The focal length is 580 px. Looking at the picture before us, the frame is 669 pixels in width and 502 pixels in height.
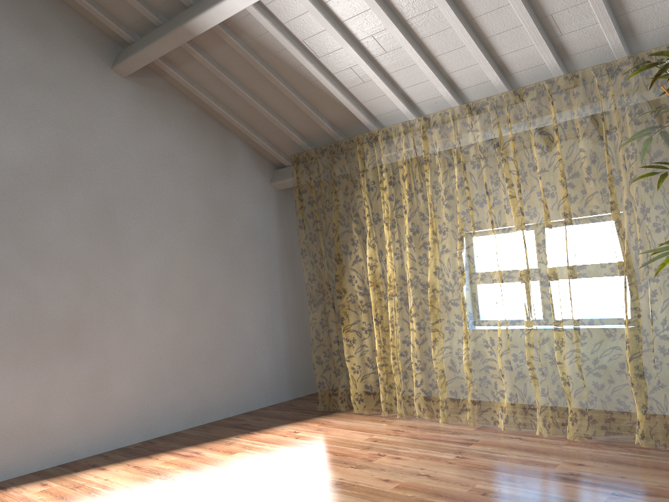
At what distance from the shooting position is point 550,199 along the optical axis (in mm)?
11920

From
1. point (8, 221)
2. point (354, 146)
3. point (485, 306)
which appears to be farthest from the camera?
point (354, 146)

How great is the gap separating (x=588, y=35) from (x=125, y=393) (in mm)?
4499

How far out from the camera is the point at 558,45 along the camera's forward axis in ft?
13.4

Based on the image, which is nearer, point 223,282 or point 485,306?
point 223,282

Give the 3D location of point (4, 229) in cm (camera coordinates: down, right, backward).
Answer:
(-16, -246, -431)

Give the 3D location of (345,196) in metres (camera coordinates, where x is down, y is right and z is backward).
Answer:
(-1.49, 0.31, -15.78)

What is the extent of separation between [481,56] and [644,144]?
2021 mm

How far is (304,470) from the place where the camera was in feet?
12.6

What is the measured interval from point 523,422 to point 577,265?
11.0ft

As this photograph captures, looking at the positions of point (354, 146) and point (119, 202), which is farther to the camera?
point (354, 146)

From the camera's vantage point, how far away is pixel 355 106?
16.8 ft

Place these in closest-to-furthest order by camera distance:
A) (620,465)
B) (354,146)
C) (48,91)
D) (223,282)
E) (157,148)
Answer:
(620,465), (48,91), (157,148), (223,282), (354,146)

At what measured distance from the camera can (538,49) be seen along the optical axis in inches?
160

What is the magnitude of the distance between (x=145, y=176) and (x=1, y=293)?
5.17 ft

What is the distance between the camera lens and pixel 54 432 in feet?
14.5

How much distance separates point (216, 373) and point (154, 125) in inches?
95.3

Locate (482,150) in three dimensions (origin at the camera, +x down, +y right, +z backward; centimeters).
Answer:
(-223, 328, -1286)

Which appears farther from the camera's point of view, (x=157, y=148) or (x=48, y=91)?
(x=157, y=148)

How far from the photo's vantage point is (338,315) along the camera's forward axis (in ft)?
53.4

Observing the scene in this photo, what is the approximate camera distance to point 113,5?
15.6 feet

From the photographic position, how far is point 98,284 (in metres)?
4.81

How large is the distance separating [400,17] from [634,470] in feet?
10.9
